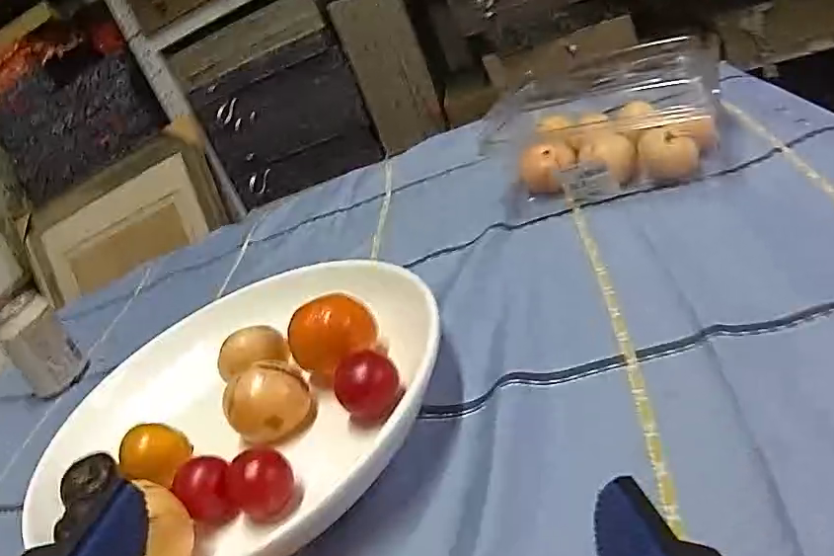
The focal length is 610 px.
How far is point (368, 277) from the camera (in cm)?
36.3
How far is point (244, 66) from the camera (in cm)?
131.6
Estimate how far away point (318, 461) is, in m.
0.277
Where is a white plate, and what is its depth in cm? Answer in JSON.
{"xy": [168, 382], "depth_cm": 39.8}
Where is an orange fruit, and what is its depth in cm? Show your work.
Position in the image: (327, 329)
Edges: (292, 355), (366, 307)
Size in pixels = sqrt((366 - 292)^2 + (355 - 307)^2) = 88 px
Actual size: about 4.5 cm
Distance = focal length * actual size / size in pixels = 610 * 4.5 / 88 = 31.2 cm
